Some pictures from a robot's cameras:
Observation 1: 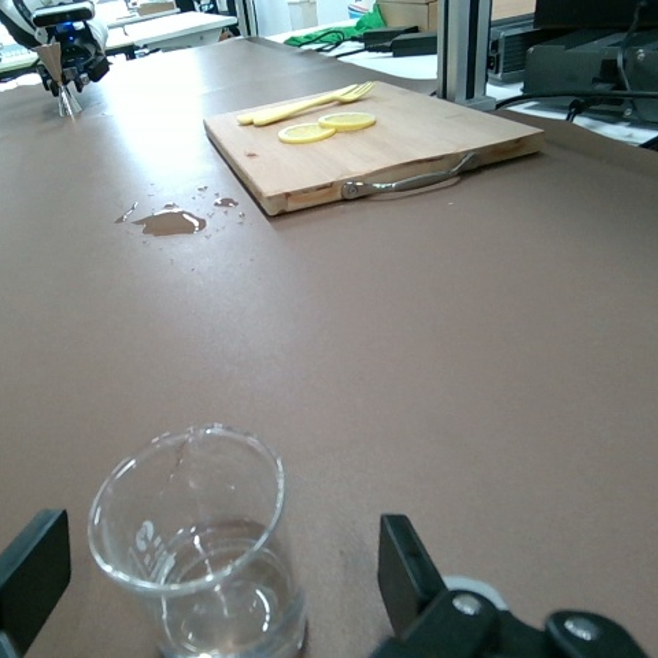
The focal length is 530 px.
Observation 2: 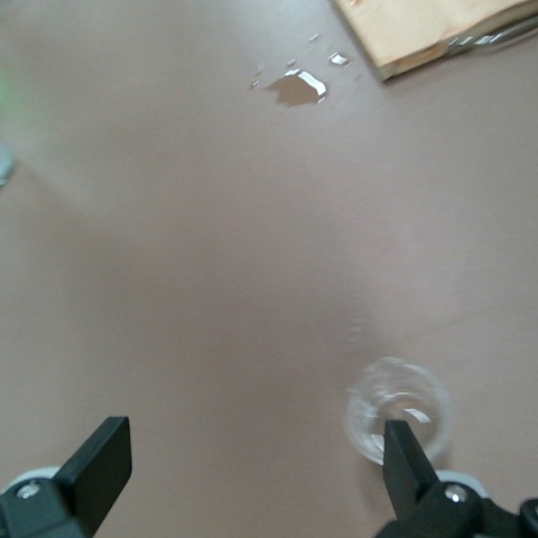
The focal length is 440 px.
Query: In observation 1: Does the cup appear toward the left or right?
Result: left
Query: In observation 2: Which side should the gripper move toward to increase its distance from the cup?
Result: left
